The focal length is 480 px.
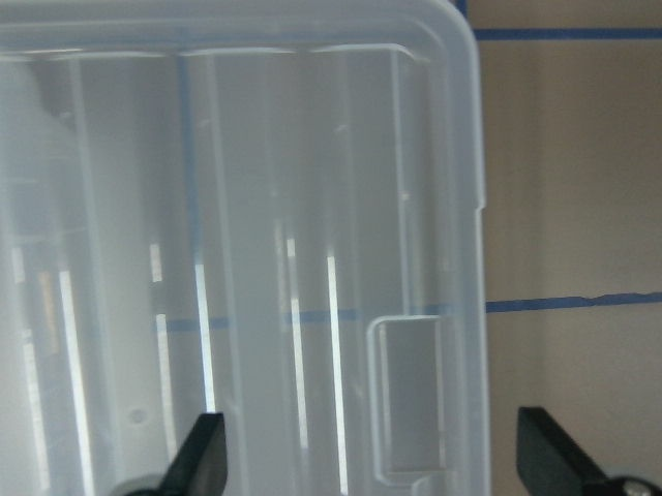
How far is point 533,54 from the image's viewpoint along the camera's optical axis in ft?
1.355

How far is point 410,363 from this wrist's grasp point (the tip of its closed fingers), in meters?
0.280

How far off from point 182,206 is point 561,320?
350mm

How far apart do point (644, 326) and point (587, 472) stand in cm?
40.6

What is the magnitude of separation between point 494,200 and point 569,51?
0.144 meters

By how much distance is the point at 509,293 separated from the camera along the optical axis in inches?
16.99

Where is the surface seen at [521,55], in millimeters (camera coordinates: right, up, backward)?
(162, 166, -412)

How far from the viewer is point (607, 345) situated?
44.3 cm

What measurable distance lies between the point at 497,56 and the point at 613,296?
0.789ft

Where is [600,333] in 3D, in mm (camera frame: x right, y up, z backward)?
(246, -78, -441)

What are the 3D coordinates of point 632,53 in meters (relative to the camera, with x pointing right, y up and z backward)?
(0.263, 0.171, -0.420)

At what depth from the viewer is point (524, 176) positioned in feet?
1.387

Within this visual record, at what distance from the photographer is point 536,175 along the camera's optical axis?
1.389ft

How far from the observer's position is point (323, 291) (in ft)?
1.374

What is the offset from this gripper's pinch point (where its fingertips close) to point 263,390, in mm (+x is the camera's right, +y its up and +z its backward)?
(-73, -67, -262)

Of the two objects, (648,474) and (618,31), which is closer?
(618,31)

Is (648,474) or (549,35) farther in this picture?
(648,474)

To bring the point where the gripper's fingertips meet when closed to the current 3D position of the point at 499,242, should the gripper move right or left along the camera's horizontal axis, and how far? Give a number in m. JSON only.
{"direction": "right", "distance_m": 0.135}

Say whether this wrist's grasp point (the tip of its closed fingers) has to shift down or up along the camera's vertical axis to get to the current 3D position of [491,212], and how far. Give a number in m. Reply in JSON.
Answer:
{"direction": "up", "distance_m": 0.089}

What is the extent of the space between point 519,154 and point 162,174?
30.6cm

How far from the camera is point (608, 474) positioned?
1.494 ft

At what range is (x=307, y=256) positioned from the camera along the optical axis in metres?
0.415

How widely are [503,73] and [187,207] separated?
292 mm

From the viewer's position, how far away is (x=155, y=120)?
393mm
